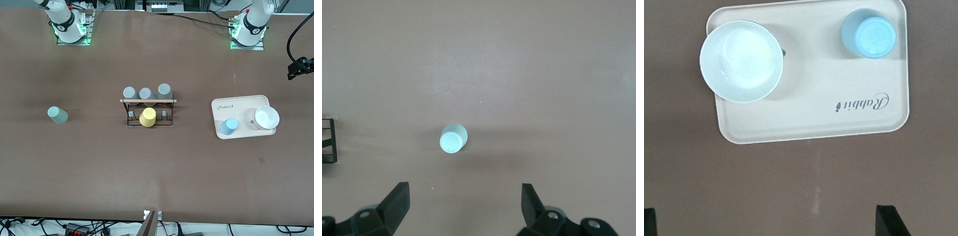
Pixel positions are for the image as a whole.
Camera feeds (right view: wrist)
Determine the axial distance between the fingertips and the tray located at (808, 117). Report lengths in cm. Number only. 43.6
To grab the tray located at (808, 117), do I steer left or right? right
